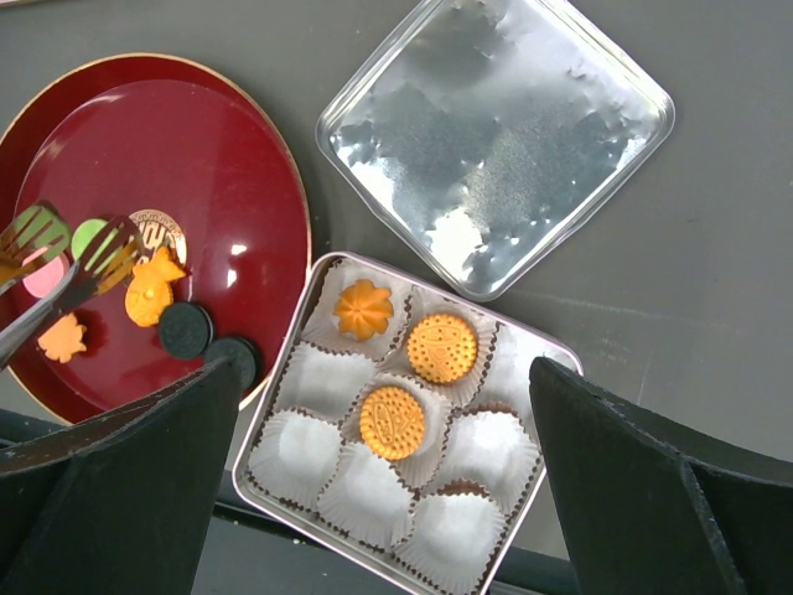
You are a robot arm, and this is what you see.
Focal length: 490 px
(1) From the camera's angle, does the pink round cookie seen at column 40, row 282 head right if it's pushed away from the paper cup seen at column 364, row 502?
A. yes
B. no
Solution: B
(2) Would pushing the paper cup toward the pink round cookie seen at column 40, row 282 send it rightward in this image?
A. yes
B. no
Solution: B
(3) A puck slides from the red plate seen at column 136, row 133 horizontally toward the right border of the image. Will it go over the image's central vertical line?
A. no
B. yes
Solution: B
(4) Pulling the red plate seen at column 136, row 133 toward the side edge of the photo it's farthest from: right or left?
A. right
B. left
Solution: A
